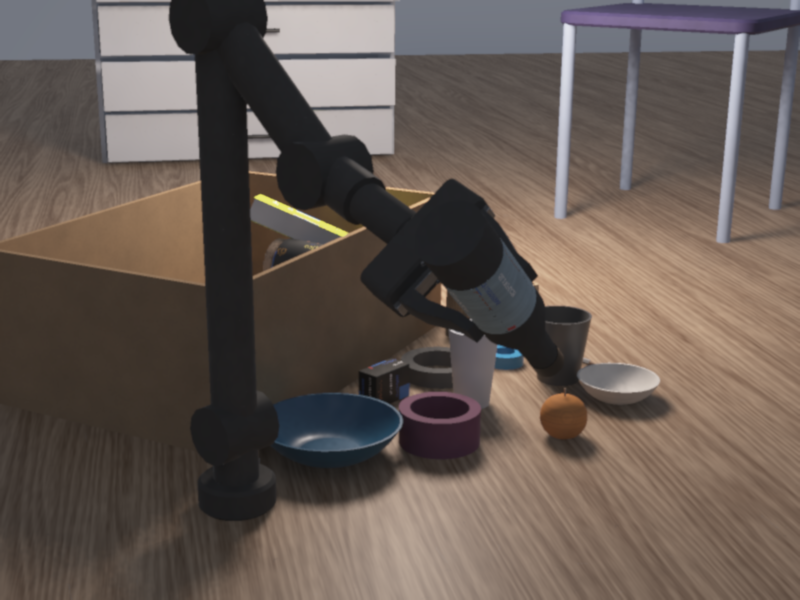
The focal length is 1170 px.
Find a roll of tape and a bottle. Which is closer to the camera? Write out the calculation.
Roll of tape: at (440, 432), depth ≈ 144.1 cm
Bottle: at (487, 282), depth ≈ 92.9 cm
Comparison: 92.9 < 144.1
Answer: bottle
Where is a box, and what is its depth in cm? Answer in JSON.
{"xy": [385, 381], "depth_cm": 160.1}
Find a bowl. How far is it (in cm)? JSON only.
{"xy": [334, 428], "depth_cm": 151.7}
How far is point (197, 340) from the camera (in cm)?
141.9
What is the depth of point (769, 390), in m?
1.68
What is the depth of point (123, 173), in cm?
311.9
